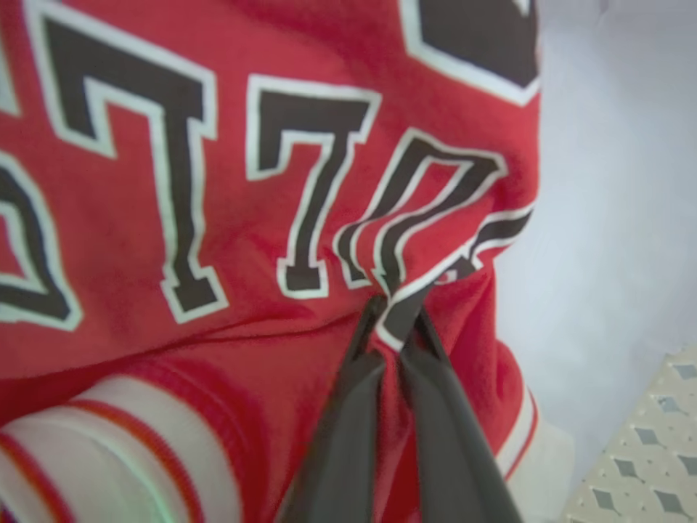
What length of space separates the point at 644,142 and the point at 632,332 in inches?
4.88

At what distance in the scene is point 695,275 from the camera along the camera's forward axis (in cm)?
21.5

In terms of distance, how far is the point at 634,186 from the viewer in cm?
20.6

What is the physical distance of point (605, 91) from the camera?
0.197m

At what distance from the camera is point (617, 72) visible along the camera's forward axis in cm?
19.7

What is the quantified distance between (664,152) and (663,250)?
0.064 metres

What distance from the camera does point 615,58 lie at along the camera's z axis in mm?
197

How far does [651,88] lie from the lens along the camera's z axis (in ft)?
0.660

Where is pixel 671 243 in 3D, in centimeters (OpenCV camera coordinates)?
(21.8, -1.3, 21.2)

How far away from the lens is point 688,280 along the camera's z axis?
215 mm

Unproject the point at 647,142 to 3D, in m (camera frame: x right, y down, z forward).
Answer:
(0.191, -0.077, 0.205)

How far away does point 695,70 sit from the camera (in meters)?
0.204

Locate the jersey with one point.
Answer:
[141, 218]
